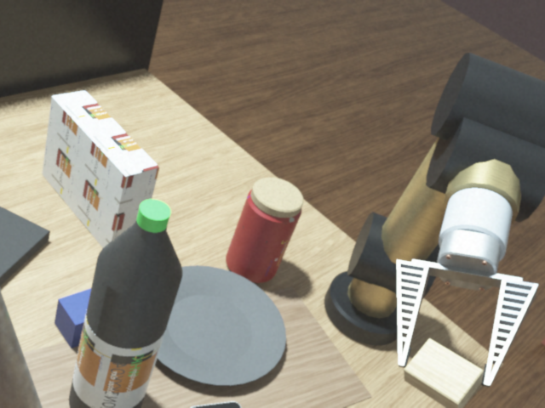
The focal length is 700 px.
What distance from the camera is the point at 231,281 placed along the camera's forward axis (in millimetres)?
1053

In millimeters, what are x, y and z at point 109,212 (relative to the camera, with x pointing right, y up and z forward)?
(-235, -12, 1008)

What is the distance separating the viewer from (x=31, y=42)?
1.235 meters

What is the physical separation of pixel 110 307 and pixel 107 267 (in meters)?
0.042

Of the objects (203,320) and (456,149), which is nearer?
(456,149)

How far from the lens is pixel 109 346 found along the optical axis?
2.385 feet

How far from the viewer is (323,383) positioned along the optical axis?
97.5cm

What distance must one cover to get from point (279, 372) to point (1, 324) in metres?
0.613

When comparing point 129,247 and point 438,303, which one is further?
point 438,303

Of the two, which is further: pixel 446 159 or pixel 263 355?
pixel 263 355

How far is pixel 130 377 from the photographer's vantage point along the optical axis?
763mm

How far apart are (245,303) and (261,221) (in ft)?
0.418

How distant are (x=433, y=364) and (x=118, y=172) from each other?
0.524 metres

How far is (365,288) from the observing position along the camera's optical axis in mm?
1040

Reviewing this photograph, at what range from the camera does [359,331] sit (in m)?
1.043

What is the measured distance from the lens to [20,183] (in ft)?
3.625

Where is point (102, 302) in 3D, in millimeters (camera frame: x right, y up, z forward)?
(-170, -98, 699)
